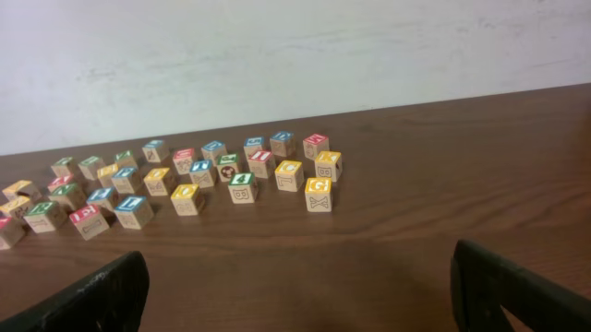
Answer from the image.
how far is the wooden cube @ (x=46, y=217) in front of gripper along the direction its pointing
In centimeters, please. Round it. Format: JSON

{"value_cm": 26}

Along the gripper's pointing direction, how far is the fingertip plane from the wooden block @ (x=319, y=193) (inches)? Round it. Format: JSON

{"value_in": 9}

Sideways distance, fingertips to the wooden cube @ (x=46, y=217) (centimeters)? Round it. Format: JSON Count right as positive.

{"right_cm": -33}

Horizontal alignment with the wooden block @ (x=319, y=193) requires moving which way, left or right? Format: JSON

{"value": "right"}

